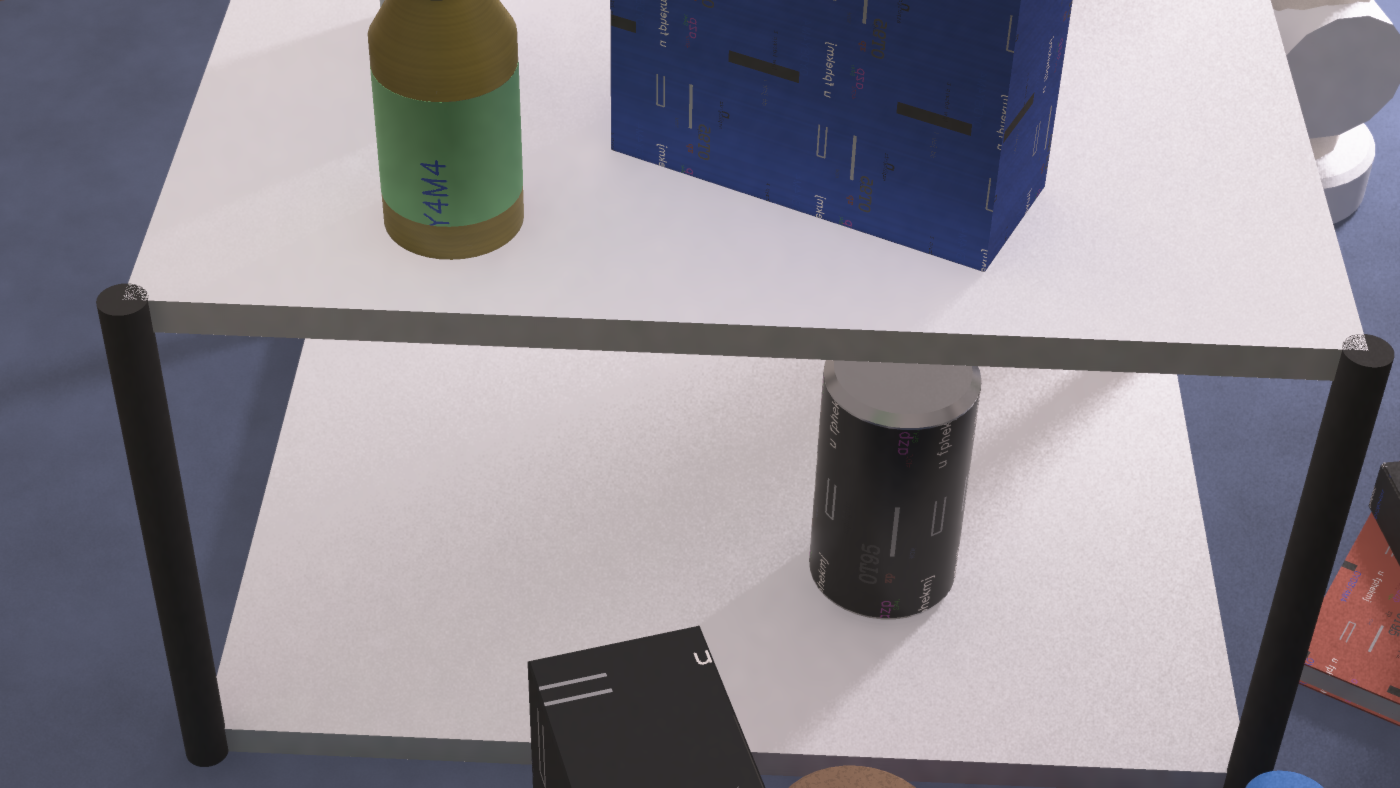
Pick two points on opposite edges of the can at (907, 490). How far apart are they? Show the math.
Real size ≈ 6.4 cm
Edges: (815, 484), (965, 495)
Size in pixels = √((965 − 815)² + (495 − 484)²) = 150 px
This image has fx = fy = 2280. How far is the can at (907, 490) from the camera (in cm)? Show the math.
Depth = focal length × real size ÷ size in pixels = 2280 × 6.4 ÷ 150 = 97.3 cm
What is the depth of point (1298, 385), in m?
1.16
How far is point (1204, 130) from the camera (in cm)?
89.5
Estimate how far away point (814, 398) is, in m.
1.12
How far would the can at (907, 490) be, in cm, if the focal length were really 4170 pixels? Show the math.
Depth = focal length × real size ÷ size in pixels = 4170 × 6.4 ÷ 150 = 177.9 cm
